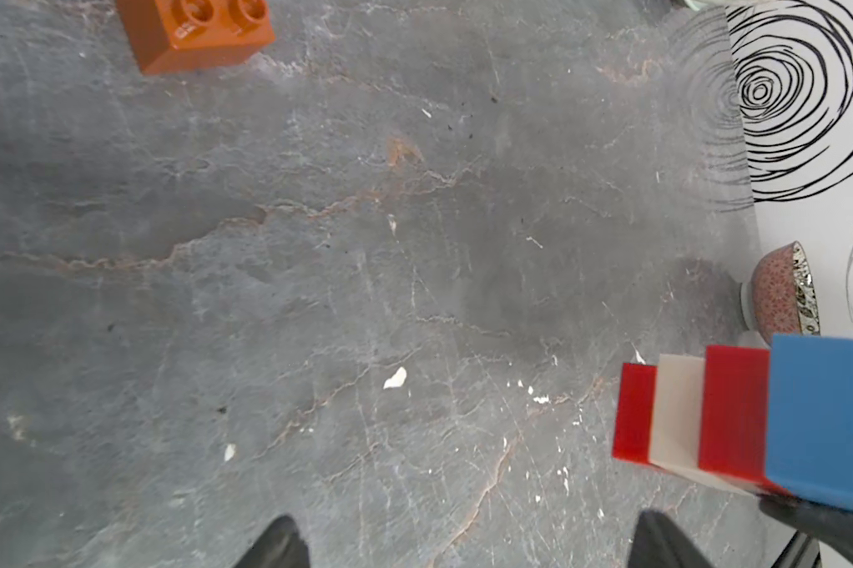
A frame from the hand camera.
Question: Tool tip moves 2 inches along its heading. Still short of the orange brick seen at (191, 6) afterwards?
Answer: Yep

Question: Where do I need to move, side to side and up and down, to be pointing at the orange brick seen at (191, 6)? [inches] Roughly is fine.
Answer: Move 3 inches to the left and 3 inches up.

Question: My fingers vs the blue brick seen at (836, 394): how far apart, left to right? [inches] Roughly is fine.
Answer: From here, 3 inches to the right.

Question: What is the distance between the camera and the blue brick seen at (836, 394)? [inches] Roughly is fine.
Answer: It's roughly 5 inches from the lens.

